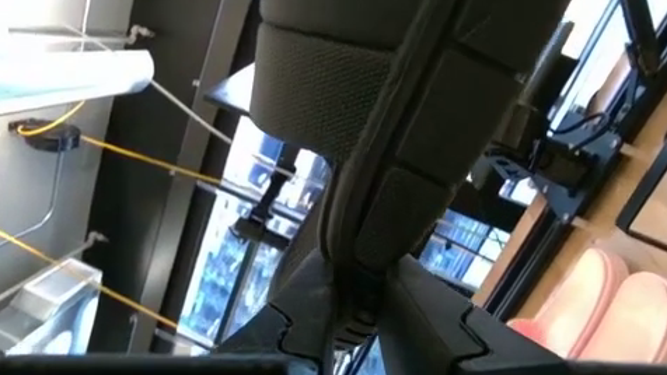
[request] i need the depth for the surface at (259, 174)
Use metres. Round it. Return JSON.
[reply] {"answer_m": 3.41}
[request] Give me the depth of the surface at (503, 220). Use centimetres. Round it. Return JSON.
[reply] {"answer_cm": 104}
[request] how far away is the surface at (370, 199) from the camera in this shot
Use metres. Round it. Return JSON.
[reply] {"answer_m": 0.09}
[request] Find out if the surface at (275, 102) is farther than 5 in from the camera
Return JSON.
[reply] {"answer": false}
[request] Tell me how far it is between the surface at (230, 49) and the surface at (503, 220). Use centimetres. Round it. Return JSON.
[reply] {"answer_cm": 261}
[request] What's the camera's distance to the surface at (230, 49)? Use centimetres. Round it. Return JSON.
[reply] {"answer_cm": 316}
